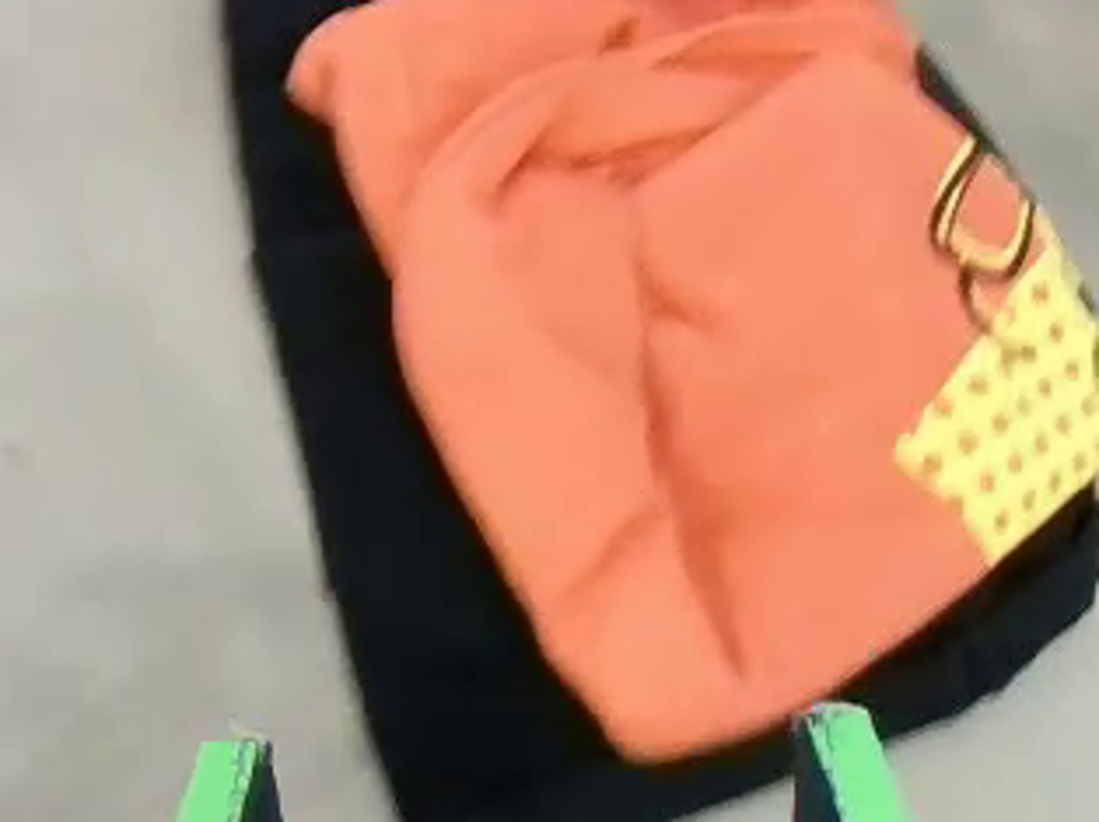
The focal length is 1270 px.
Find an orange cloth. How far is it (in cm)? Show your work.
Location: (652, 166)
Opposite edges: (431, 425), (947, 117)
Size in pixels = √((947 − 431)² + (425 − 117)²) = 601 px
Actual size ≈ 17.6 cm
Depth = focal length × actual size / size in pixels = 1270 × 17.6 / 601 = 37.2 cm
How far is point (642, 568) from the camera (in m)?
0.33
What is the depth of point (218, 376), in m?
0.41
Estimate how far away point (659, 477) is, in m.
0.34
